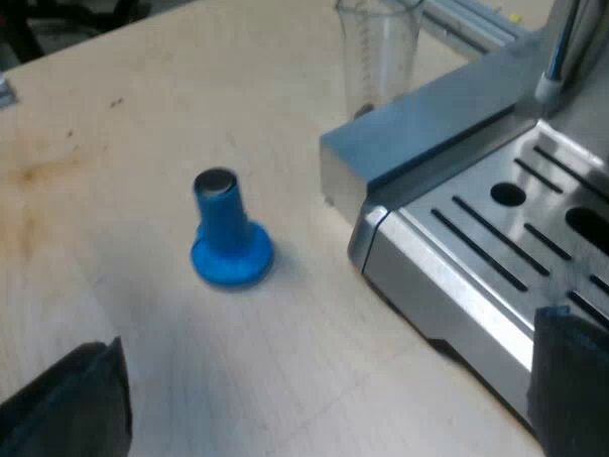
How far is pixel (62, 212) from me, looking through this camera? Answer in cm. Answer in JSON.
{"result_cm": 42.8}

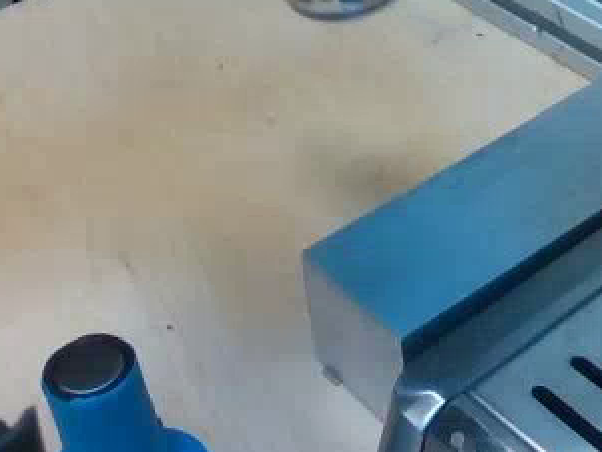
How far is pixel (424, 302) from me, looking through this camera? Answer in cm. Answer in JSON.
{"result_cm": 36.3}

